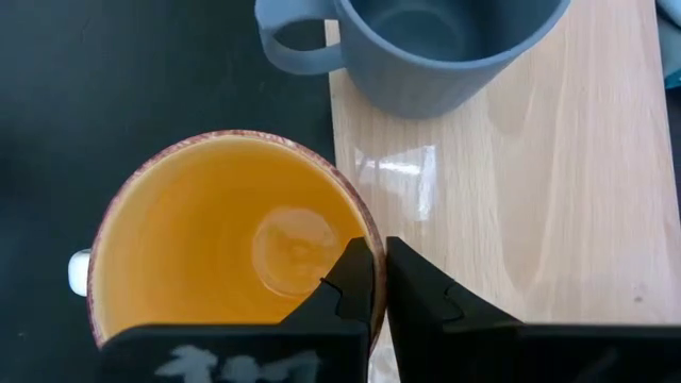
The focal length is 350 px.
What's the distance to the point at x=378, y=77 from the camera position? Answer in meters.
0.146 m, roughly.
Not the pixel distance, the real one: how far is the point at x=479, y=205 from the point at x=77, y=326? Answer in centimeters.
Somewhere around 28.5 cm.
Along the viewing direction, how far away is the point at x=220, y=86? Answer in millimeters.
Looks like 254 mm.
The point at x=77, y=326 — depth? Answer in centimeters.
The camera is 24.3 cm from the point at x=77, y=326.
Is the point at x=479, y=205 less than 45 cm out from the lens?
yes
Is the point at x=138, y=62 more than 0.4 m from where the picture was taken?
no
